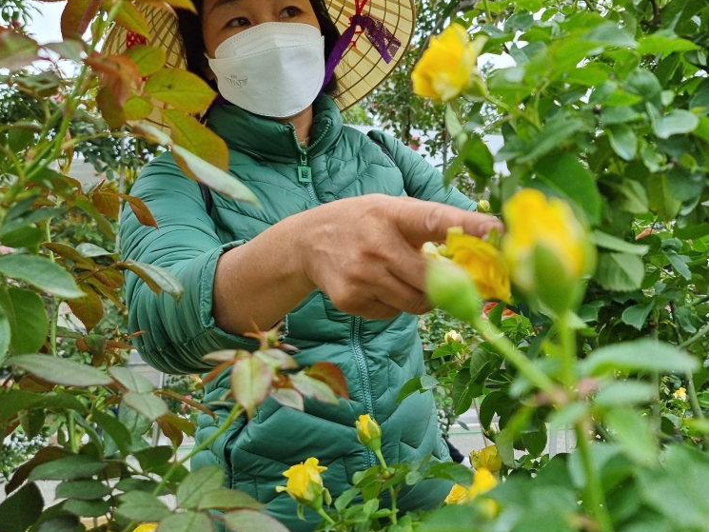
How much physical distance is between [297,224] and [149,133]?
0.22 metres

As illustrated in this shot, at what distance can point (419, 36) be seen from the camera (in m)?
3.42

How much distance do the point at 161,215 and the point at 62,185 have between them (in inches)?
19.0

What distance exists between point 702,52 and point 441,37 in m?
0.21

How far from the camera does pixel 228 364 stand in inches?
16.3

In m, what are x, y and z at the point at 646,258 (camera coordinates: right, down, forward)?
(0.23, -0.01, 0.53)

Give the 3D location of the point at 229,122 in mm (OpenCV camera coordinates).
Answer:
(-201, -232, 1112)

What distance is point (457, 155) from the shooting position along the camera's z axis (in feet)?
1.31

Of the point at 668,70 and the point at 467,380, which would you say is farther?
the point at 467,380

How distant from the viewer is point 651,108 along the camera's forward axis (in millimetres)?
354

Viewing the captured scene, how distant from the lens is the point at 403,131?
12.2ft

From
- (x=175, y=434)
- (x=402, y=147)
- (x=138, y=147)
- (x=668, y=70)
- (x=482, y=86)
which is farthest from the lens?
(x=138, y=147)

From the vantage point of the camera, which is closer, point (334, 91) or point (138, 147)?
point (334, 91)

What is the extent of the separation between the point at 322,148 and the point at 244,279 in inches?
20.4

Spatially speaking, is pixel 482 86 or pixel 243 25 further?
pixel 243 25

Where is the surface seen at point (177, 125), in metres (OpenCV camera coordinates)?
(-0.12, -0.10, 0.48)

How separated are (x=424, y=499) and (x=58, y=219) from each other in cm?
202

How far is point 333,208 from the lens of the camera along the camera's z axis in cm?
57

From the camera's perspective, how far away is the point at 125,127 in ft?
1.75

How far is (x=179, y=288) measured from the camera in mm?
552

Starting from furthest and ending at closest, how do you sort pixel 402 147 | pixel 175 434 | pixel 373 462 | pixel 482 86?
pixel 402 147, pixel 373 462, pixel 175 434, pixel 482 86

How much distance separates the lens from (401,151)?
1284 mm

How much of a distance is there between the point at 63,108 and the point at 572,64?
30 cm
